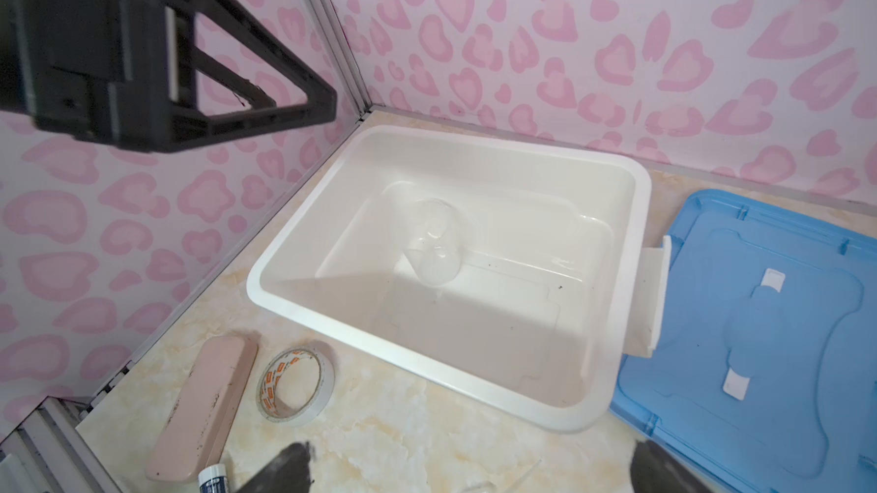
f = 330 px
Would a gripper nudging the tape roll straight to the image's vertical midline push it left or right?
right
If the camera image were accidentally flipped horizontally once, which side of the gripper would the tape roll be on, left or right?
right
